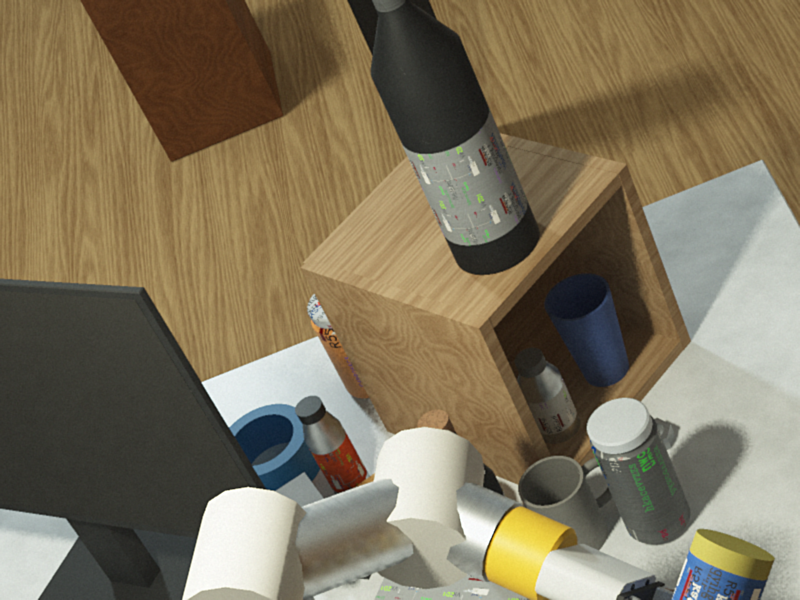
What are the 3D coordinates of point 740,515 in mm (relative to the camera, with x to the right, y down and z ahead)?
(329, 208, 1831)

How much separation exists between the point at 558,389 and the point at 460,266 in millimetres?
182

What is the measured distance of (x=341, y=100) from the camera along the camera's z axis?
3.987 meters

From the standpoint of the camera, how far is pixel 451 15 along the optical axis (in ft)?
13.371

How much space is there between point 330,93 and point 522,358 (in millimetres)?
2174

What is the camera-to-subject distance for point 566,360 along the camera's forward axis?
205.5cm

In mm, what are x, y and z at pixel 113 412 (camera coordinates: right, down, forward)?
(-268, 105, 1769)

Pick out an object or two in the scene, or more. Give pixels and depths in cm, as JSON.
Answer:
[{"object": "bottle", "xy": [330, 445], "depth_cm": 198.2}, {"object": "mug", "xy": [566, 497], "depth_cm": 189.1}]

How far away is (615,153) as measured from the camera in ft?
11.553

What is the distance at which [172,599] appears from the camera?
2011 mm

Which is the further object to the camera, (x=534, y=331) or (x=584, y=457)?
(x=534, y=331)

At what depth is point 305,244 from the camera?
366.1cm

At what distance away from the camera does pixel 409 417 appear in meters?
2.028

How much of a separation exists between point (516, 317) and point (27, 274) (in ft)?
6.605

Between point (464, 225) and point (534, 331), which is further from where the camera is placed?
point (534, 331)

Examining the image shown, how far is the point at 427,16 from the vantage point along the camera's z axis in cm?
168.5

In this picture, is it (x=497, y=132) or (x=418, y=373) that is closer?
(x=497, y=132)

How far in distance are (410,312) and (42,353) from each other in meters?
0.356
